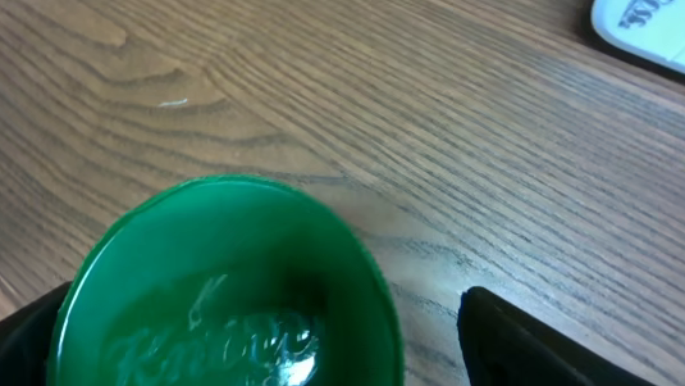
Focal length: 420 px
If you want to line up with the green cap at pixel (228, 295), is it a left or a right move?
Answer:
Left, no doubt.
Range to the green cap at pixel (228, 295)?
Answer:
Somewhere near 7.9 cm.
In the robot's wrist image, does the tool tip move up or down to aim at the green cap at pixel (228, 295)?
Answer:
It has to go up to point at the green cap at pixel (228, 295).
